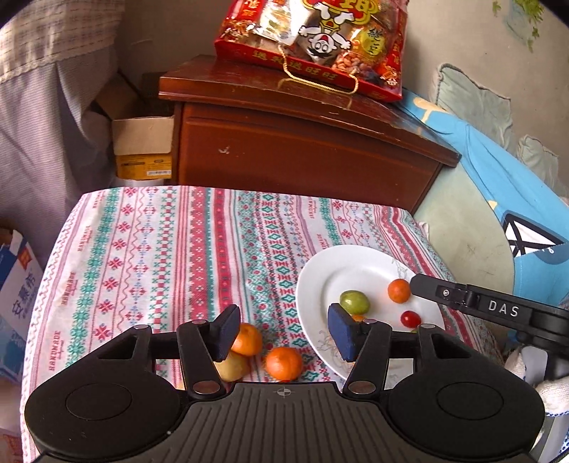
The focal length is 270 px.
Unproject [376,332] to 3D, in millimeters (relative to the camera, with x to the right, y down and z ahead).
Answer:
(35, 33, 95)

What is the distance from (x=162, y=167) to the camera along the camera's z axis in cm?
47.2

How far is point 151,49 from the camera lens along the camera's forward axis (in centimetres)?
48.9

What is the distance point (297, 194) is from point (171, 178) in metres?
0.198

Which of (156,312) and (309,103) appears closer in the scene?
(156,312)

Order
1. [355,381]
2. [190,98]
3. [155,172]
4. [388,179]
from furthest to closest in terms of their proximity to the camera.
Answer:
[155,172], [388,179], [190,98], [355,381]

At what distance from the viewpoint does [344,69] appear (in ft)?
1.429

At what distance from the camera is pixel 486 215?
34.0 cm

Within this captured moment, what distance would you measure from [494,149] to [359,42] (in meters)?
0.321

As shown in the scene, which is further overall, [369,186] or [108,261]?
[369,186]

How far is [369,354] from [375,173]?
1.262ft

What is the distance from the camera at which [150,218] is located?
309 mm

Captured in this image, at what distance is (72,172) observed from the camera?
0.353 metres

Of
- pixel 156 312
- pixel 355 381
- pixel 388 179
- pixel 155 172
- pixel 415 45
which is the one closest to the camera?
pixel 355 381

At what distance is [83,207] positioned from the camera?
28.1cm

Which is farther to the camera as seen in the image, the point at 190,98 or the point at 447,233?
the point at 447,233

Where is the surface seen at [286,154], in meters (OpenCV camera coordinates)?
(0.002, -0.131, 0.362)

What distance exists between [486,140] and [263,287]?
1.449ft

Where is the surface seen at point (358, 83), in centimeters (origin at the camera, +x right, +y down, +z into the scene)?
(14.2, -31.7, 43.4)

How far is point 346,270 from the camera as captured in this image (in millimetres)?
333

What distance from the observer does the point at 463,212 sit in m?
0.388

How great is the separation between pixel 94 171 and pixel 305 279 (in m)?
0.447

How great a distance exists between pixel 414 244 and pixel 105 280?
460 millimetres
